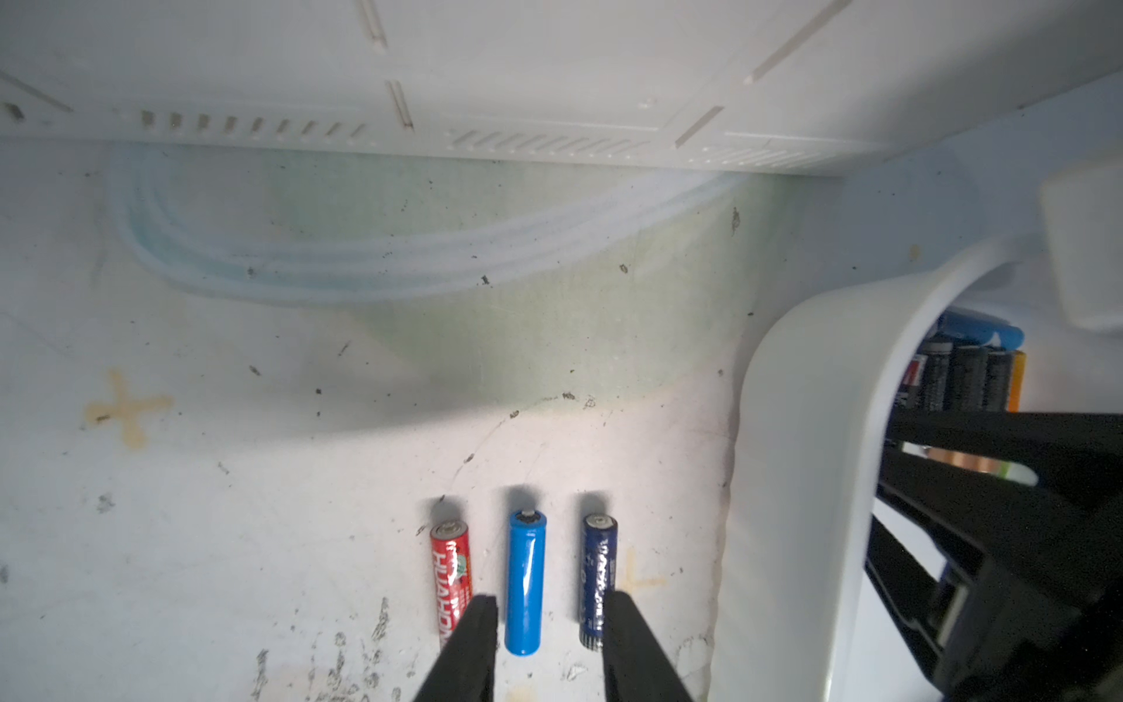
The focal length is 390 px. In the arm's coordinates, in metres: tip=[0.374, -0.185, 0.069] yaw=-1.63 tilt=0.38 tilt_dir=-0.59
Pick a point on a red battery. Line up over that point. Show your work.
Red battery: at (450, 534)
Where the gripper would land: (521, 493)
Gap right in the image ~ -0.027 m
Gap up in the image ~ -0.009 m
Image right, in the arm's axes = (cos(yaw), sin(yaw)) = (cos(-1.63), sin(-1.63)) = (-0.059, -0.998)
Image up, in the arm's axes = (-sin(yaw), cos(yaw)) = (0.998, -0.059)
Move = gap right * image right + gap up * image up = -0.027 * (-0.059, -0.998) + (-0.009) * (0.998, -0.059) = (-0.007, 0.027) m
Goal = tip + move = (0.374, -0.185) + (-0.007, 0.027) = (0.367, -0.158) m
Distance to move = sqrt((-0.007)**2 + 0.027**2) = 0.028 m
Lined up before moving (within 0.02 m)? 0.028 >= 0.02, so no
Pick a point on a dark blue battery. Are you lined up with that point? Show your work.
Dark blue battery: at (598, 559)
Where the gripper would land: (521, 493)
Gap right in the image ~ 0.026 m
Gap up in the image ~ -0.022 m
Image right, in the arm's axes = (cos(yaw), sin(yaw)) = (cos(-1.63), sin(-1.63)) = (-0.059, -0.998)
Image up, in the arm's axes = (-sin(yaw), cos(yaw)) = (0.998, -0.059)
Move = gap right * image right + gap up * image up = 0.026 * (-0.059, -0.998) + (-0.022) * (0.998, -0.059) = (-0.023, -0.025) m
Goal = tip + move = (0.374, -0.185) + (-0.023, -0.025) = (0.351, -0.210) m
Distance to move = sqrt((-0.023)**2 + (-0.025)**2) = 0.034 m
Lined up (within 0.02 m)? 0.034 >= 0.02, so no
